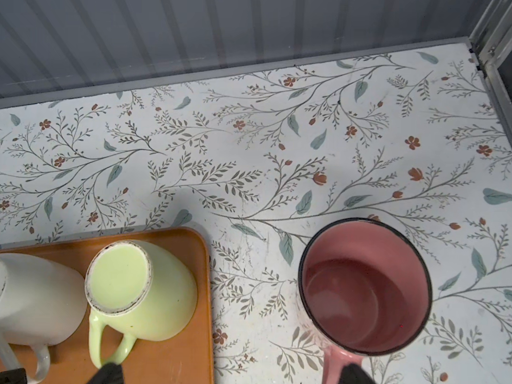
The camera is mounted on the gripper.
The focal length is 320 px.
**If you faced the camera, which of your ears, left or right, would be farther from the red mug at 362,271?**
right

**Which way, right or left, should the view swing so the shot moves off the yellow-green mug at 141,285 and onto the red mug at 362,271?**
right

